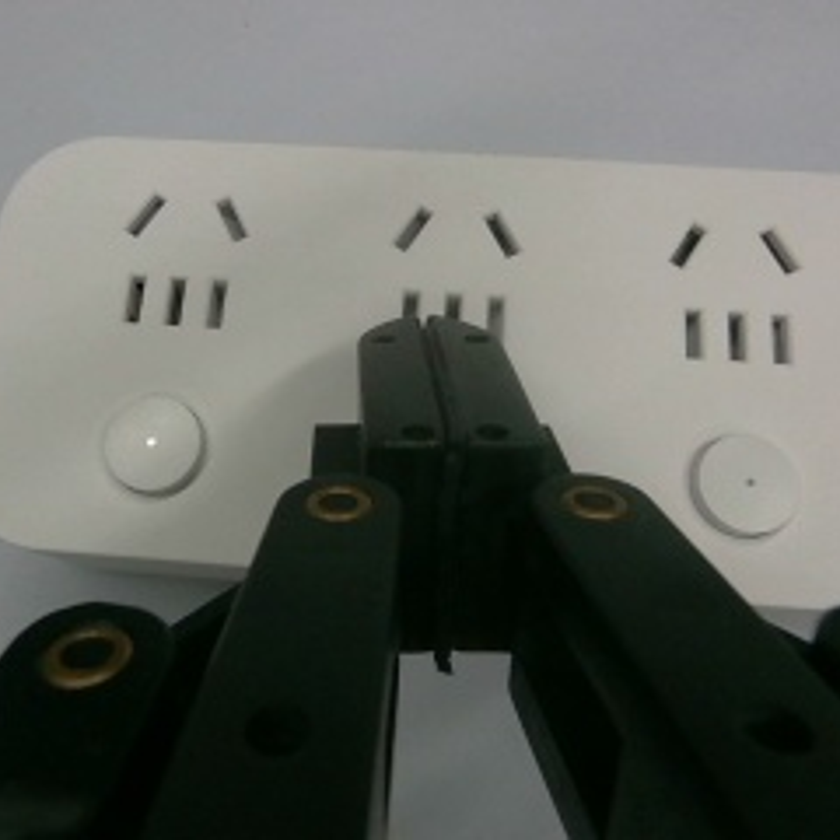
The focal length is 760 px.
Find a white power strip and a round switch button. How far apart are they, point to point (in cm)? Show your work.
White power strip: pixel (810, 344), depth ≈ 11.2 cm
Round switch button: pixel (152, 435), depth ≈ 11.0 cm
Gap across the image ≈ 9.8 cm
Depth gap = 11.2 − 11.0 = 0.2 cm
Distance = √(gap across the image² + depth gap²) = √(9.8² + 0.2²) = 9.8 cm
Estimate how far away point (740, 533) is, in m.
0.105
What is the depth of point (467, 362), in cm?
9.2
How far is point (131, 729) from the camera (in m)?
0.054
